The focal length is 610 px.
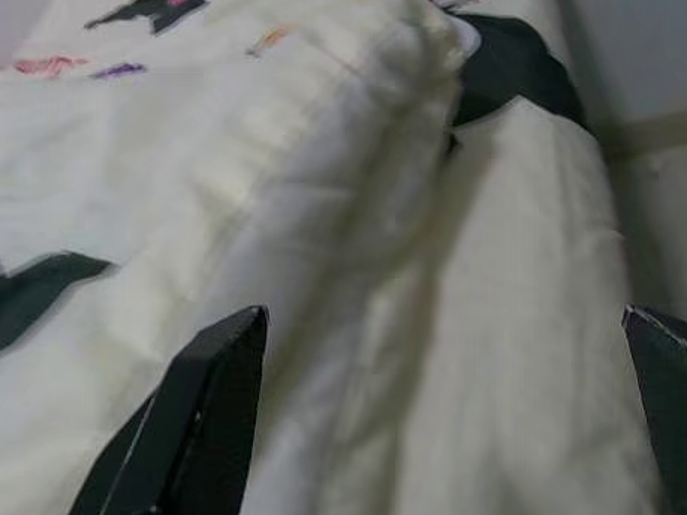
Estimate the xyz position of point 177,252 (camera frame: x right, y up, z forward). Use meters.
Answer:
(-0.051, 0.002, 0.196)

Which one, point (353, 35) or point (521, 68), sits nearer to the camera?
point (353, 35)

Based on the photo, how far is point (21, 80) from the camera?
702mm

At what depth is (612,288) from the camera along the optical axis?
0.787 ft

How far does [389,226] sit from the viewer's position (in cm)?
23.7

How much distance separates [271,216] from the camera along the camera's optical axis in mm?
195

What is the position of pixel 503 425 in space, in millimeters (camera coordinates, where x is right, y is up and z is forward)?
(54, -56, 202)

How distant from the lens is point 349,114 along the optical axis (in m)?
0.223

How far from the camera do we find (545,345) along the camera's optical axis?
218mm

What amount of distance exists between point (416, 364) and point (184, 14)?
0.555 meters

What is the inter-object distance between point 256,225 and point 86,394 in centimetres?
6.6

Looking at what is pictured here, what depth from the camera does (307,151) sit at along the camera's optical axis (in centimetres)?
21.0

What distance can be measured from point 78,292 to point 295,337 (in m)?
0.078

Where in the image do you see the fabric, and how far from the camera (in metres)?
(410,285), 0.244 metres

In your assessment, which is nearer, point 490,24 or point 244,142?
point 244,142

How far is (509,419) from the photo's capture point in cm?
20.3

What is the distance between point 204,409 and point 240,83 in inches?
7.94
